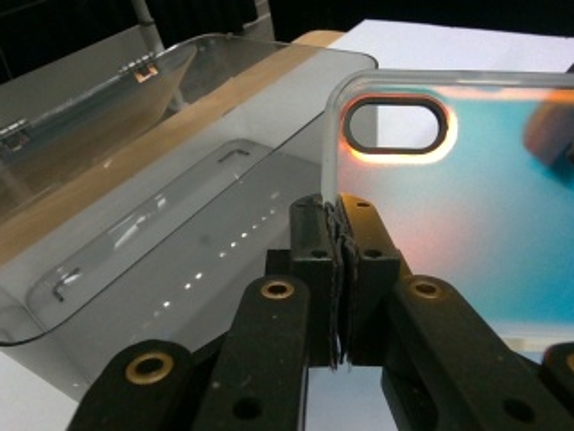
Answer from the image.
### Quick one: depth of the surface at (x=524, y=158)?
0.115 m

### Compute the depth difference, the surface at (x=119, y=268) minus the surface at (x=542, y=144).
0.168 m

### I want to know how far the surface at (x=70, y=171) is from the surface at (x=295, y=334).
0.272 m

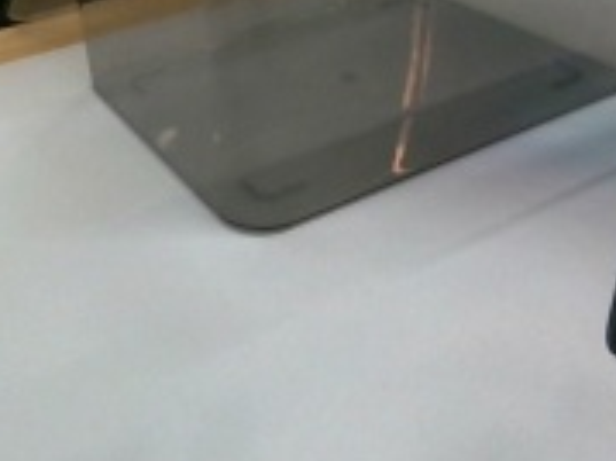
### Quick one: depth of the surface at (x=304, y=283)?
0.268 m

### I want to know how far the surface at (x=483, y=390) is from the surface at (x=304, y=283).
0.068 m

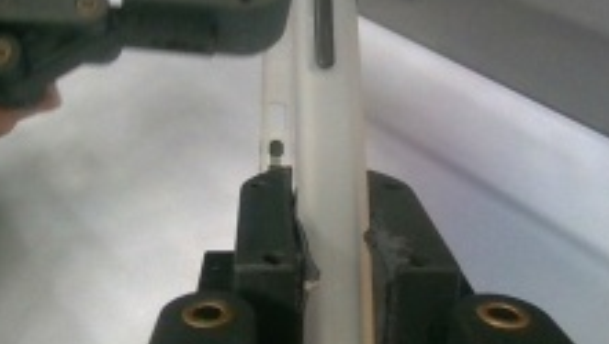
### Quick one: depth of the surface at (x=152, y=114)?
0.297 m

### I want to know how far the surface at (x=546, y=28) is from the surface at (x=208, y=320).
0.225 m

